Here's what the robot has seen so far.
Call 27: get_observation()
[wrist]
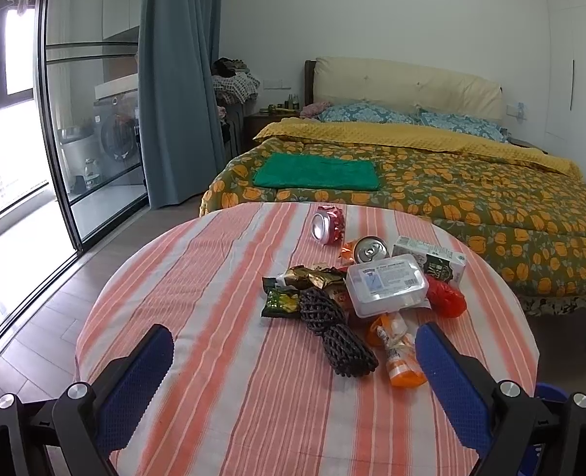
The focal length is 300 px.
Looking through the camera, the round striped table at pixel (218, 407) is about 10.0 inches away.
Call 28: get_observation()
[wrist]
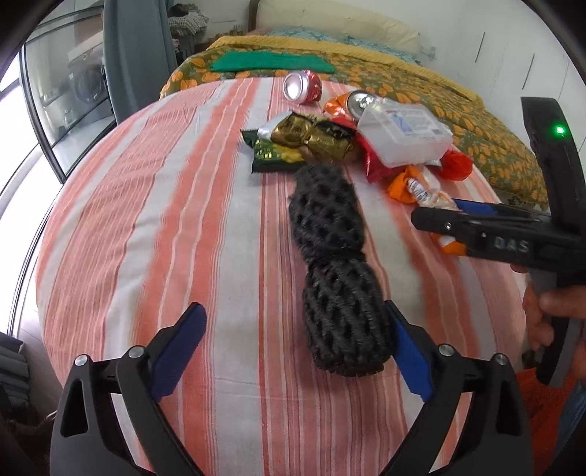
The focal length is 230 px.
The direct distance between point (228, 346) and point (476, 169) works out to 17.9 inches.
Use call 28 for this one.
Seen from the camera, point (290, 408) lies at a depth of 3.8 inches.
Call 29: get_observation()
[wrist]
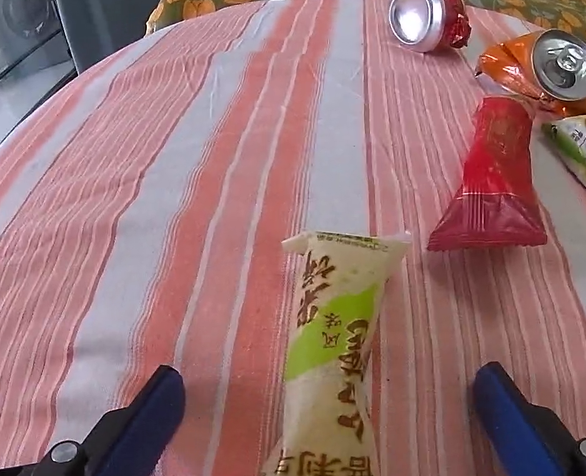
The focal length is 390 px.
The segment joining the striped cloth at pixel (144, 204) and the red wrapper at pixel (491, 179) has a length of 5.8 inches.
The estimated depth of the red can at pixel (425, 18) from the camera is 9.5 inches.
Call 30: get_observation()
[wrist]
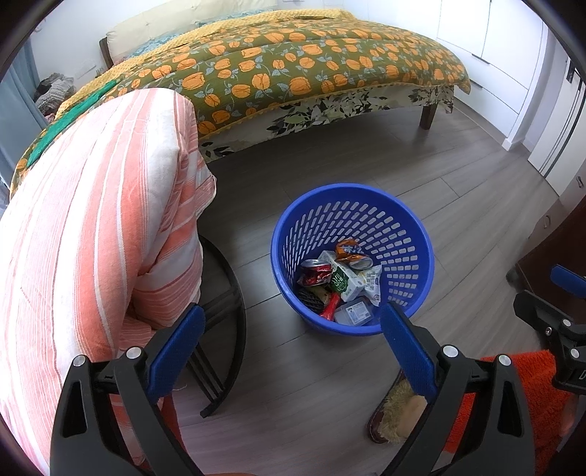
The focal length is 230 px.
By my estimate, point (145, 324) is 7.7 inches from the camera.
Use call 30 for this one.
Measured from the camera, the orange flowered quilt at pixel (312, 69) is 15.8 inches away.
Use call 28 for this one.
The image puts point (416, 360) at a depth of 2.7 inches.
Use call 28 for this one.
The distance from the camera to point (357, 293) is 3.8 inches.
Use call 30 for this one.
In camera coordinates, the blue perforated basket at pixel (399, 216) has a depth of 14.2 inches.
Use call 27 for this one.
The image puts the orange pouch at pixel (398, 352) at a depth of 11.2 inches.
